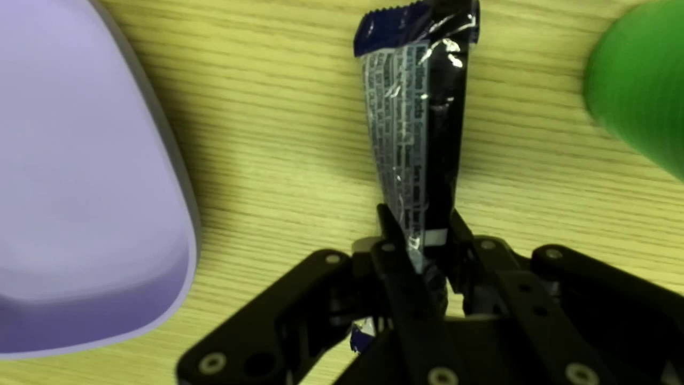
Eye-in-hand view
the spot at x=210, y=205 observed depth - 198 millimeters
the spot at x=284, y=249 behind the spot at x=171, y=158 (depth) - 46 millimeters
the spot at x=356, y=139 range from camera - 180 millimeters
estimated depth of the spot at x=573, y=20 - 156 millimeters
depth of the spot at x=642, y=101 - 120 millimeters
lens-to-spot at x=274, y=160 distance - 187 millimeters
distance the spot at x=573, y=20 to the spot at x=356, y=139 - 100 millimeters
